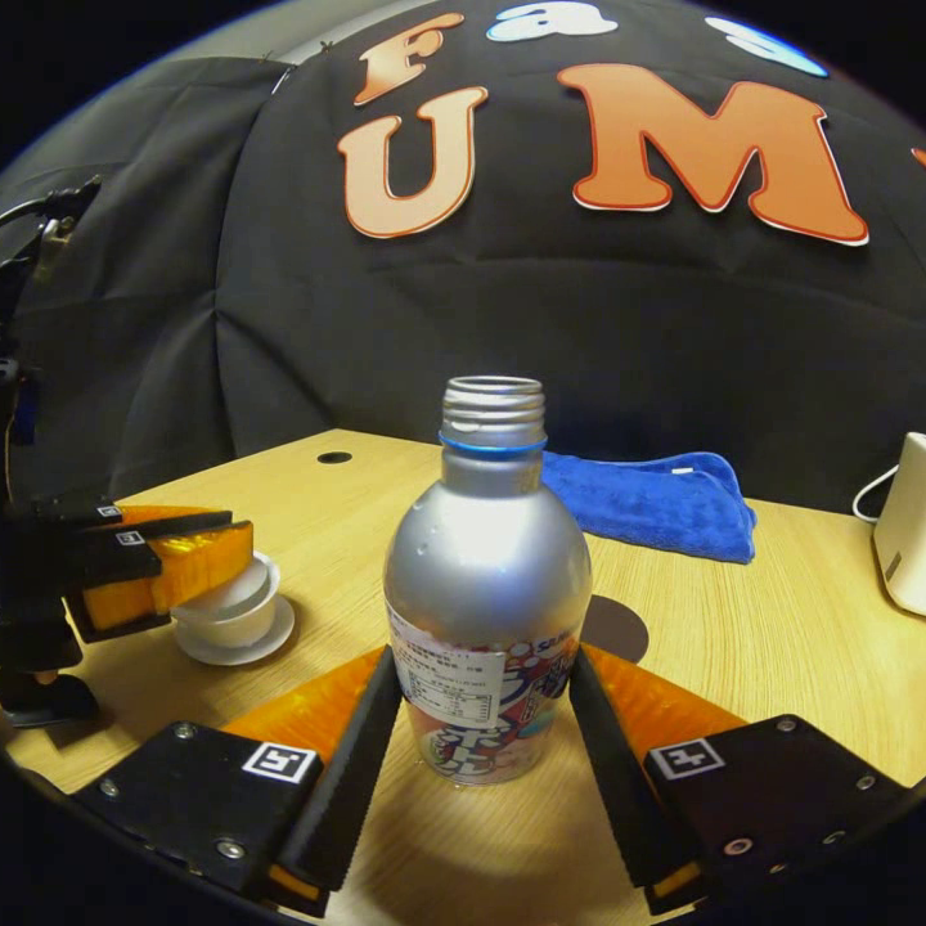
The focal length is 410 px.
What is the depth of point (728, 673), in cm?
19.1
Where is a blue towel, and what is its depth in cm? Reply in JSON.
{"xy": [638, 503], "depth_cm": 40.8}
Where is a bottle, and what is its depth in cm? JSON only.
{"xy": [490, 554], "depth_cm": 8.9}
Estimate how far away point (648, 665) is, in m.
0.21
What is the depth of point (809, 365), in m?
0.33
